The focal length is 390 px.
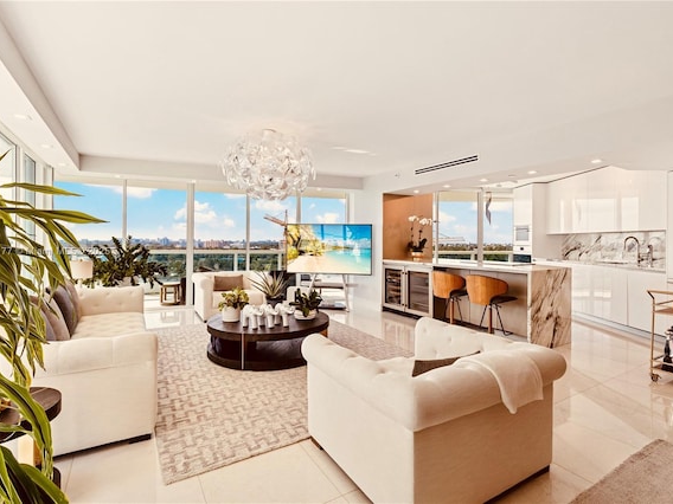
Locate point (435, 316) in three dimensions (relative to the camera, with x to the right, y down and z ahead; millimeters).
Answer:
(1553, 1014, 6078)

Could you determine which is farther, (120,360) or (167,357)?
(167,357)

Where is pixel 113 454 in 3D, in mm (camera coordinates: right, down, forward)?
(-1329, 1208, 2304)

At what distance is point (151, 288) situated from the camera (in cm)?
702

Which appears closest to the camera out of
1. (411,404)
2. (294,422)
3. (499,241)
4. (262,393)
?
(411,404)

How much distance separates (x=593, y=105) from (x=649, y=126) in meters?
0.50

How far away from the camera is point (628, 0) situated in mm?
2011

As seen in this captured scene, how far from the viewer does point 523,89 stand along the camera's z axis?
3.18 meters

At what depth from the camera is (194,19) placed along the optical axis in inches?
87.2

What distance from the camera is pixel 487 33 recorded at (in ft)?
7.65

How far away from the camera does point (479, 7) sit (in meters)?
2.07

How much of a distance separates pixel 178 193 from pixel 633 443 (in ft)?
23.3

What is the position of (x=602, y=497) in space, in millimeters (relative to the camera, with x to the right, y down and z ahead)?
(1323, 1224, 1922)

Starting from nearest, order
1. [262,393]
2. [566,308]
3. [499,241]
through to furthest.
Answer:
[262,393], [566,308], [499,241]

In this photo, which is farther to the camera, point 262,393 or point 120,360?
point 262,393

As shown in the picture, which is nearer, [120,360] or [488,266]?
[120,360]

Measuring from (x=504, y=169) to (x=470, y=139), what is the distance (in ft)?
1.82

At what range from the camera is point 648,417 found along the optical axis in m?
2.81

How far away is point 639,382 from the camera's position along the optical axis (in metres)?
3.49

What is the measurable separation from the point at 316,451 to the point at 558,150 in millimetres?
3832

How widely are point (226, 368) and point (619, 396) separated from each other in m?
3.46

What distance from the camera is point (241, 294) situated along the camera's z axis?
4.14 metres

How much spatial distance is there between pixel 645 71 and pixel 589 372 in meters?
2.69
